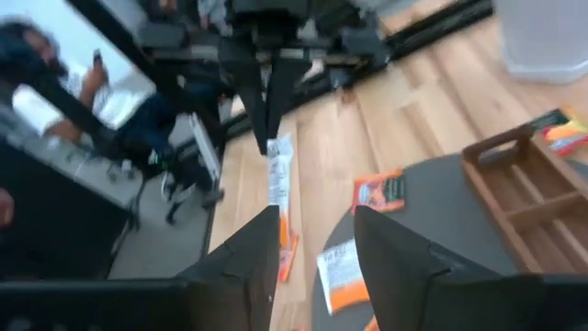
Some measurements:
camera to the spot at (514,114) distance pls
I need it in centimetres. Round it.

Approximately 40 centimetres.

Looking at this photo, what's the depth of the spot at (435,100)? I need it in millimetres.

Close to 483 millimetres.

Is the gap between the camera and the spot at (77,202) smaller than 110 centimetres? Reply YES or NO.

NO

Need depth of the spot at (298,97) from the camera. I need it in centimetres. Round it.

The camera is 65 centimetres from the spot at (298,97).

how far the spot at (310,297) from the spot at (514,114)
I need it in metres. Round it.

The distance is about 0.37 metres.

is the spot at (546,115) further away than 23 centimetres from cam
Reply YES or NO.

YES

